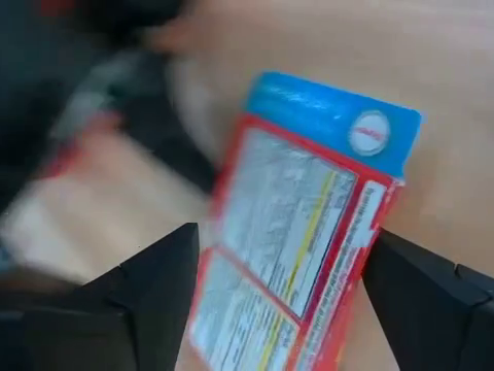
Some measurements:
> What's the planar correction from the current tool axis to the box @ <302, 227> in metres?
right 0.005 m; up 0.004 m
